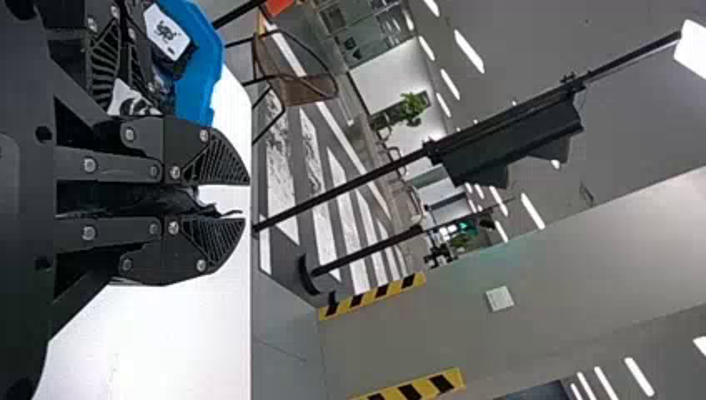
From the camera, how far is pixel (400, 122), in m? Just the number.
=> 6.7
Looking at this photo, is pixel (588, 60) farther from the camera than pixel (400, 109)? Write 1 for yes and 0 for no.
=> 0
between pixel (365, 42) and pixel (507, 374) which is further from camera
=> pixel (365, 42)
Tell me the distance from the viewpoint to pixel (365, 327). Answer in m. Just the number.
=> 2.4
